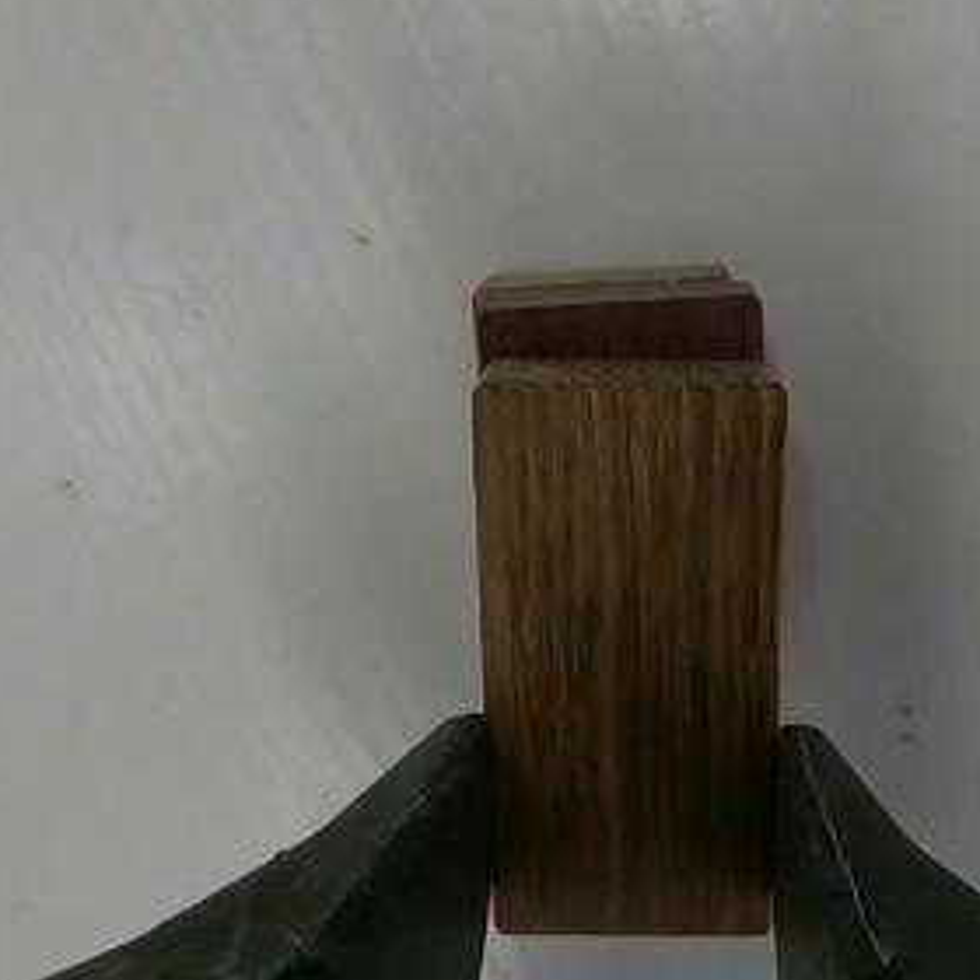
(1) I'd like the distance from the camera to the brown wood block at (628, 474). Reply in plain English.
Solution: The camera sees the brown wood block at (628, 474) at a depth of 0.129 metres.
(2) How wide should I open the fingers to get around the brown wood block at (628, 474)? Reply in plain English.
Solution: The breadth of the brown wood block at (628, 474) is about 0.028 metres.
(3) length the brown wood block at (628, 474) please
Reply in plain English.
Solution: Judging from the image, the brown wood block at (628, 474) is about 0.058 metres long.
